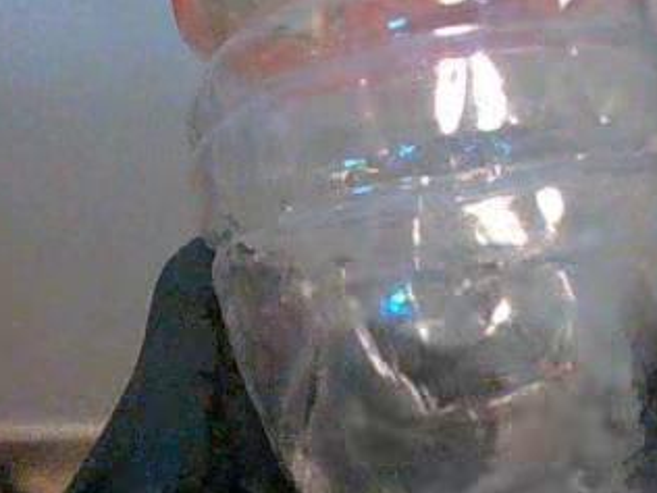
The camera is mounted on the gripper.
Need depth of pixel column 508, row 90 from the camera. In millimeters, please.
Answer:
68 millimeters
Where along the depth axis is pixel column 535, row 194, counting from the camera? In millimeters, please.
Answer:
67 millimeters
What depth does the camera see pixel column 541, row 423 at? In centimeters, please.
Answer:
6.5 centimeters
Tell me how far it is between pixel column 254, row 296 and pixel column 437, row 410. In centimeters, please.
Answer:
1.9 centimeters
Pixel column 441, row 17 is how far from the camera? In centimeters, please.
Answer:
6.9 centimeters
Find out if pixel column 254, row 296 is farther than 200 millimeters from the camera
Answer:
nope
